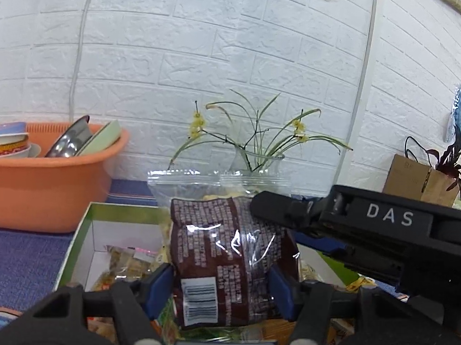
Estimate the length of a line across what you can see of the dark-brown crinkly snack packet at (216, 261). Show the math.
True size ~ 7.2 cm
Edge pixels: (173, 263), (297, 258)
Size in pixels = sqrt((297 - 173)**2 + (263 - 258)**2) = 124 px
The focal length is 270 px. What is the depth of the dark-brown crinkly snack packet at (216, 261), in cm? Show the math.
Depth = focal length * true size / size in pixels = 270 * 7.2 / 124 = 15.7 cm
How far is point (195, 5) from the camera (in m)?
0.419
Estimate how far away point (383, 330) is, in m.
0.059
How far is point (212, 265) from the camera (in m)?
0.140
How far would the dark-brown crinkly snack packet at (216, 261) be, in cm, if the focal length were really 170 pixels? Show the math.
Depth = focal length * true size / size in pixels = 170 * 7.2 / 124 = 9.9 cm
